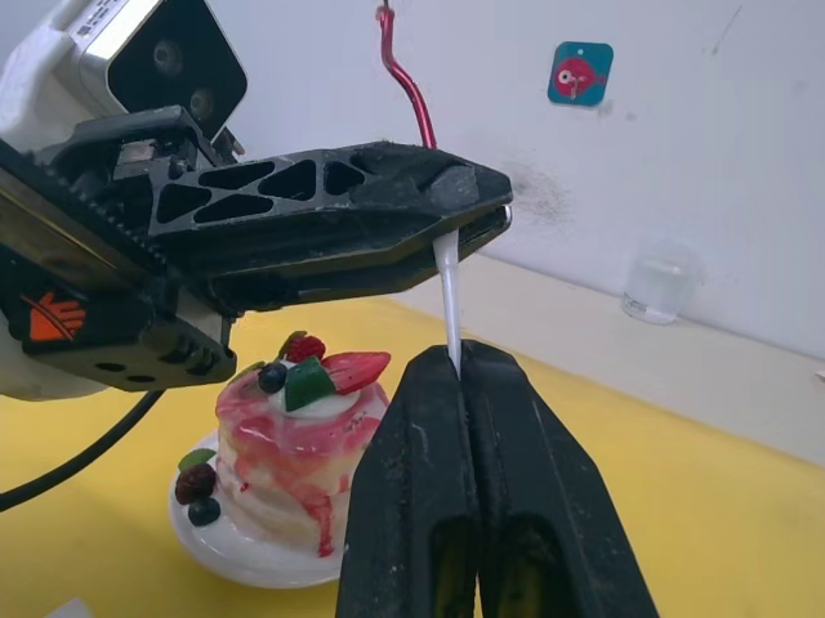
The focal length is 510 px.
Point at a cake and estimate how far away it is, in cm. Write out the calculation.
Position in the image: (299, 417)
Edge pixels: (261, 537), (320, 343)
Size in pixels = sqrt((320 - 261)**2 + (537 - 343)**2) = 203 px
Physical size ~ 9.2 cm
Distance = focal length * physical size / size in pixels = 510 * 9.2 / 203 = 23.1 cm
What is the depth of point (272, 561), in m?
0.223
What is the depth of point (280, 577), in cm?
21.8
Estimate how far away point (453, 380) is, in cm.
7.9
